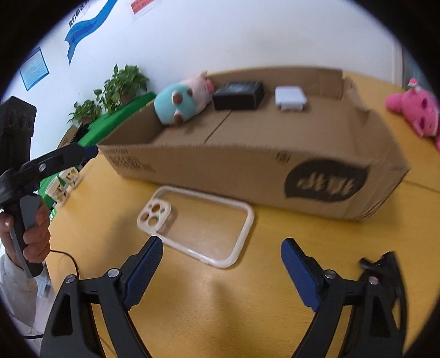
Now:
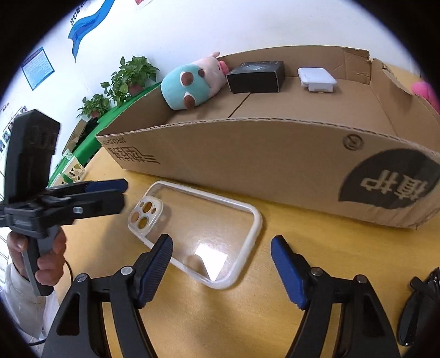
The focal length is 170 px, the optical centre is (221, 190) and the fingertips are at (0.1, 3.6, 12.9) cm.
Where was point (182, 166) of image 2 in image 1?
[176, 175]
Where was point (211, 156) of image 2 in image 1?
[195, 168]
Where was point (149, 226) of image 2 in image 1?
[160, 224]
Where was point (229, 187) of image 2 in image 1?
[219, 191]
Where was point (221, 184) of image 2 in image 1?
[213, 189]
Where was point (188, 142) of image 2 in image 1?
[178, 158]
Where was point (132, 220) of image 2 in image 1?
[142, 220]
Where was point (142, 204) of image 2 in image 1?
[150, 205]
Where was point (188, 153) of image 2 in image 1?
[178, 166]
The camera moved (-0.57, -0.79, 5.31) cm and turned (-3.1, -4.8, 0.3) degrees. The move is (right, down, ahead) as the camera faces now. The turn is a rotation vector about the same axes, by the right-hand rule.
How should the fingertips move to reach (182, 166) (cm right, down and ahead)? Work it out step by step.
In image 1: (176, 175)
Lens distortion: small
Corrected for the turn = (176, 175) rotated by (3.1, 4.8, -0.3) degrees = (191, 166)
Parallax in x = 191 - 182 = 9 px, too small to triangulate
Estimated depth ~ 15.5 cm
Right of the camera = (x - centre x) * depth / focal length = (182 - 221) * 15.5 / 170 = -3.6 cm
Down from the camera = (y - centre y) * depth / focal length = (166 - 190) * 15.5 / 170 = -2.2 cm
Offset = (right, down, depth) - fingertips = (-3.6, -2.2, 15.5) - (0.1, 3.6, 12.9) = (-3.7, -5.8, 2.6) cm
Between the fingers? no
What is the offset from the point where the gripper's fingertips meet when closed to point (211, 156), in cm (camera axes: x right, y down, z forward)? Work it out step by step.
In image 1: (195, 168)
Lens distortion: small
Corrected for the turn = (195, 168) rotated by (3.1, 4.8, -0.3) degrees = (209, 159)
Parallax in y = 159 - 156 = 3 px, too small to triangulate
Estimated depth ~ 11.9 cm
Right of the camera = (x - centre x) * depth / focal length = (211 - 221) * 11.9 / 170 = -0.7 cm
Down from the camera = (y - centre y) * depth / focal length = (156 - 190) * 11.9 / 170 = -2.4 cm
Offset = (right, down, depth) - fingertips = (-0.7, -2.4, 11.9) - (0.1, 3.6, 12.9) = (-0.8, -6.0, -1.0) cm
Between the fingers? no
